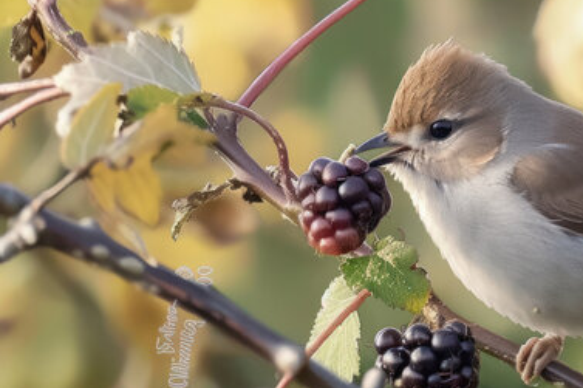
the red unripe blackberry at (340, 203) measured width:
0.8 inches
